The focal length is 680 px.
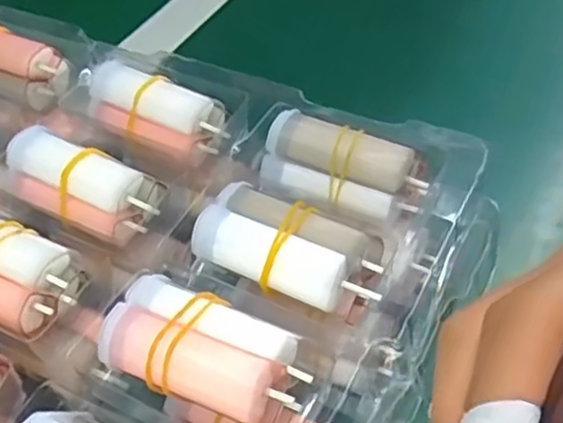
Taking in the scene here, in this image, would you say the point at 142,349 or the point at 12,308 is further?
the point at 12,308

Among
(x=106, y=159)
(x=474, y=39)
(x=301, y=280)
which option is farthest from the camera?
(x=474, y=39)

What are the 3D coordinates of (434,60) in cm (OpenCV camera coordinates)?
(24.7, -24.3, 109.0)

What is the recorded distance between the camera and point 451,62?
3.555 feet

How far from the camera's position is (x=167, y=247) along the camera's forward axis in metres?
0.303

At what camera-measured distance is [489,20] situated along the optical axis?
39.98 inches

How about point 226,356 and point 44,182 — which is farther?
point 44,182

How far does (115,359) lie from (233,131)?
135mm

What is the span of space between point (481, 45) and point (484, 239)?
0.831 meters

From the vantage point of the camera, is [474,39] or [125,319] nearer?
[125,319]

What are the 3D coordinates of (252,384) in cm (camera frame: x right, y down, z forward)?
(-0.9, 5.3, 20.9)

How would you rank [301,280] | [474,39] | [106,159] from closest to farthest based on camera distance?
1. [301,280]
2. [106,159]
3. [474,39]

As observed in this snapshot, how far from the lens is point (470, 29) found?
103.5cm

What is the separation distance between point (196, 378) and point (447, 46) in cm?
94.6

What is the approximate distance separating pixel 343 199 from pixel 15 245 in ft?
0.418

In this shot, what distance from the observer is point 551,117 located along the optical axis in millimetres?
1146

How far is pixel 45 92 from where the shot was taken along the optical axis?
345 mm

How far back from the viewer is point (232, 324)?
22.8 centimetres

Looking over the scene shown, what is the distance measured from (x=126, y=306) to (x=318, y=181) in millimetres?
94

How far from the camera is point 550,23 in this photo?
1.002 metres

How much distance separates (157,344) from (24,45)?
0.197 m

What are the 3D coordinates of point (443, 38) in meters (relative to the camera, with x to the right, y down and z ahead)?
(0.252, -0.270, 1.053)

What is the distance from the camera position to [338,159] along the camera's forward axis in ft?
0.903
